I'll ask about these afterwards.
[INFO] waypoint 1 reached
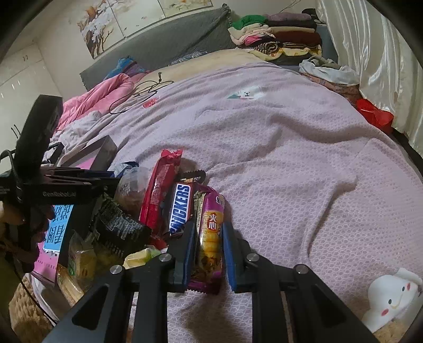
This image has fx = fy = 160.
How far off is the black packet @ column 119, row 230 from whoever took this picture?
approximately 12.4 cm
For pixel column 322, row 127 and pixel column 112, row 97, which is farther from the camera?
pixel column 112, row 97
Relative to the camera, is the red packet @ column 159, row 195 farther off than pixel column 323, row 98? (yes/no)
no
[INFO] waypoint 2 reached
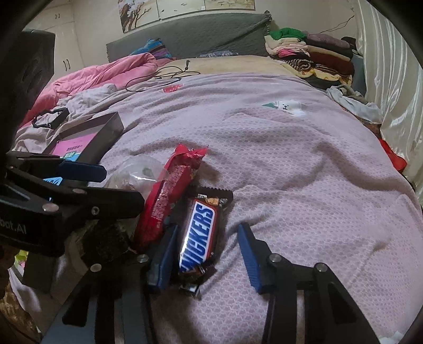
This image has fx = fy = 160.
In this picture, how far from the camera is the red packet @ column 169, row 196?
approximately 11.1 cm
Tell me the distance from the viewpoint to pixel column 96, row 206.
approximately 8.3 cm
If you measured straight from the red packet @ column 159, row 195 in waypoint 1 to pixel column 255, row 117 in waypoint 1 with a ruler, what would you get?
approximately 14.7 cm
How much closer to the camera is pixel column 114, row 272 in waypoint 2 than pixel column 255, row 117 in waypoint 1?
12.5 cm
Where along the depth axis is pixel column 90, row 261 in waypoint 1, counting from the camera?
approximately 10.4 cm
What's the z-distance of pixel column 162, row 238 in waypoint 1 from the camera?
approximately 13.6 cm
